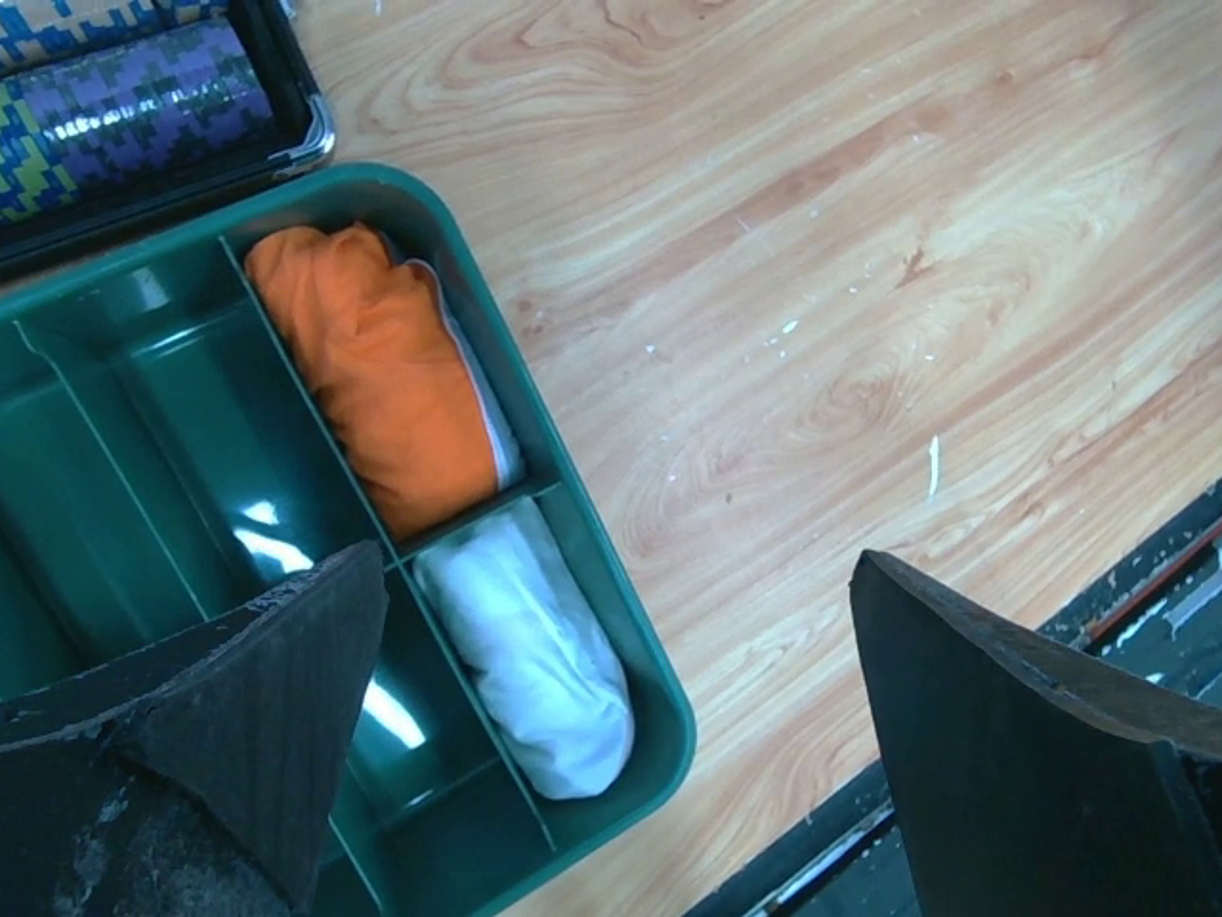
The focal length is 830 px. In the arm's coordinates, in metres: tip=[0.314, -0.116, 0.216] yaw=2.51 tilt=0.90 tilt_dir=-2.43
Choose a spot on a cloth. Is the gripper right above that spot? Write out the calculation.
Cloth: pixel (505, 597)
Where the gripper would land: (506, 508)
Gap right in the image ≈ 0.003 m
Gap up in the image ≈ -0.034 m
Image right, in the arm's axes = (cos(yaw), sin(yaw)) = (cos(2.51), sin(2.51)) = (-0.807, 0.590)
Image up, in the arm's axes = (-sin(yaw), cos(yaw)) = (-0.590, -0.807)
Move = gap right × image right + gap up × image up = 0.003 × (-0.807, 0.590) + (-0.034) × (-0.590, -0.807) = (0.018, 0.029) m
Target = tip + move = (0.314, -0.116) + (0.018, 0.029) = (0.332, -0.087) m
Length of the move = √(0.018² + 0.029²) = 0.034 m
Lined up (within 0.02 m)? 0.034 ≥ 0.02, so no
